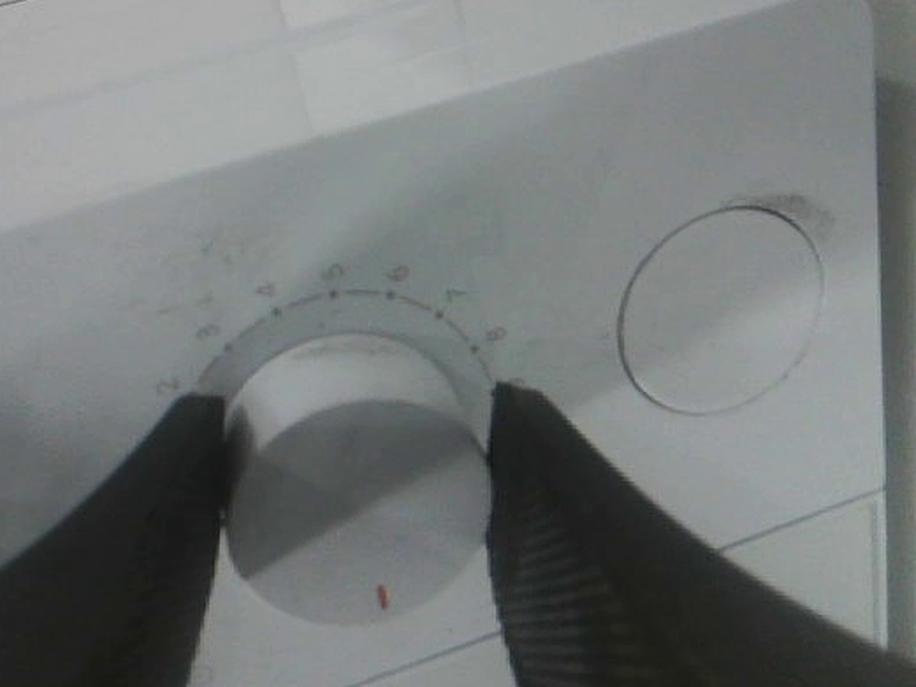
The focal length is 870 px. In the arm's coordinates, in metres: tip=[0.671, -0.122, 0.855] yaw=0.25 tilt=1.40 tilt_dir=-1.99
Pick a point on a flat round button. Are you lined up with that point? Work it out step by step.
Flat round button: at (721, 308)
Going straight down, the gripper lands at: (354, 458)
Offset right in the image ≈ -0.008 m, after correcting for the viewing angle (in raw pixels, the point is right of the landing spot)
Offset up in the image ≈ -0.011 m, after correcting for the viewing angle (in raw pixels, the point is above the landing spot)
Image right, in the arm's axes = (cos(yaw), sin(yaw)) = (cos(0.25), sin(0.25)) = (0.969, 0.247)
Image up, in the arm's axes = (-sin(yaw), cos(yaw)) = (-0.247, 0.969)
Move = offset right * image right + offset up * image up = -0.008 * (0.969, 0.247) + (-0.011) * (-0.247, 0.969) = (-0.005, -0.013) m
New position = tip + move = (0.671, -0.122) + (-0.005, -0.013) = (0.666, -0.135) m
Distance to move = sqrt((-0.005)^2 + (-0.013)^2) = 0.014 m
Lined up (within 0.02 m)? 0.014 < 0.02, so yes
